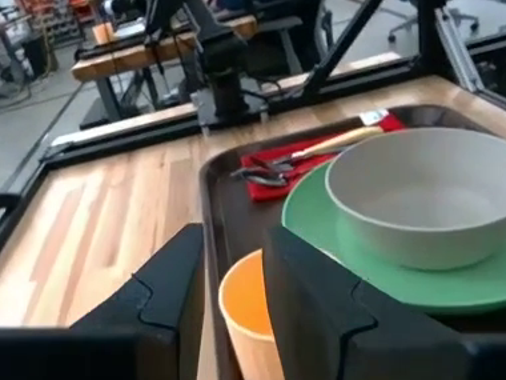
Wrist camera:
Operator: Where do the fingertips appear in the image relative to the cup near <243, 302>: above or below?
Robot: The fingertips appear above the cup near <243, 302> in the image.
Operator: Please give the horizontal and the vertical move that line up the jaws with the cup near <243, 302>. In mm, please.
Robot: About 20 mm to the right and 140 mm down.
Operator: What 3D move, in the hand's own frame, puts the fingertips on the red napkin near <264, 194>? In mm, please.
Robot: The TCP reaches the red napkin near <264, 194> after a tool-frame translation of 70 mm to the right, 159 mm down and 412 mm forward.
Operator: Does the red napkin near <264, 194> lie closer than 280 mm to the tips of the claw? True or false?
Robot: False.
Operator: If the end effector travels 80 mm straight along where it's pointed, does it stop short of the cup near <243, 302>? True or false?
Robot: True.
